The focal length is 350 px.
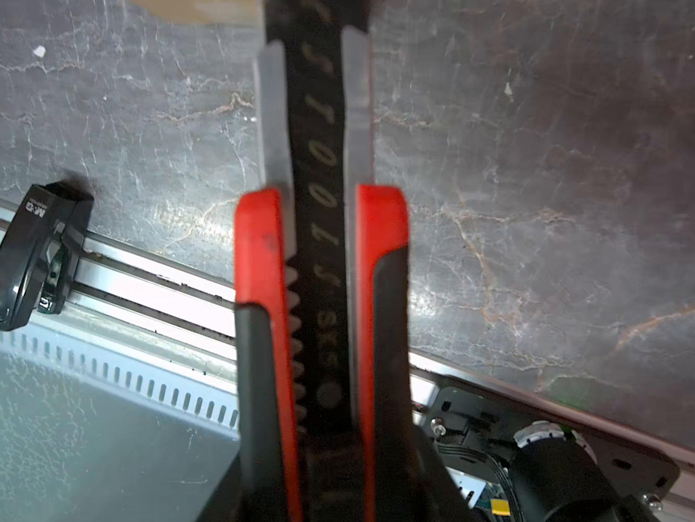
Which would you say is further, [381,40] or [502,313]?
[502,313]

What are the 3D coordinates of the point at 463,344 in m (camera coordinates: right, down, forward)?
(0.090, 0.061, 0.282)

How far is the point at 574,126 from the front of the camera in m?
0.233

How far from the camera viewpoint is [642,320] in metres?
0.269

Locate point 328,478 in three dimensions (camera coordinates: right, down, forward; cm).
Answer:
(-0.3, 3.5, 6.1)

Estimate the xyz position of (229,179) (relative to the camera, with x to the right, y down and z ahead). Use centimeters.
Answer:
(-8.7, -5.6, 25.1)

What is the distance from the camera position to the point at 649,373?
28.0cm

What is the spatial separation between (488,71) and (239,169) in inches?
7.01

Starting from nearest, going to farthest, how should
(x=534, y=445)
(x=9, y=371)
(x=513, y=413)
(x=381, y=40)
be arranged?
1. (x=381, y=40)
2. (x=534, y=445)
3. (x=513, y=413)
4. (x=9, y=371)

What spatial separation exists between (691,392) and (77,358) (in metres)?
0.500

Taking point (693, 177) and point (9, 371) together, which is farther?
point (9, 371)

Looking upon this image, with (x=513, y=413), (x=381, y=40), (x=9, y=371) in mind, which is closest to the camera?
(x=381, y=40)

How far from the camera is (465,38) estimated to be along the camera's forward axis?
0.221 m

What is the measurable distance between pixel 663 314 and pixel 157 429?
0.419m

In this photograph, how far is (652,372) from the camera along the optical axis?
28.0cm

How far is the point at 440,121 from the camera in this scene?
0.235 m

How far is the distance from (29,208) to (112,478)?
0.835 feet

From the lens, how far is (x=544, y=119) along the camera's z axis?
23.3 cm

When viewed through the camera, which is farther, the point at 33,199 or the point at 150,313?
the point at 150,313

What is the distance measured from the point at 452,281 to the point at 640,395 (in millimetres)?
172

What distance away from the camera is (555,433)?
24.1cm

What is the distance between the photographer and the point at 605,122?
232mm

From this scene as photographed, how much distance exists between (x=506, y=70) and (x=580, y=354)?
0.203 metres
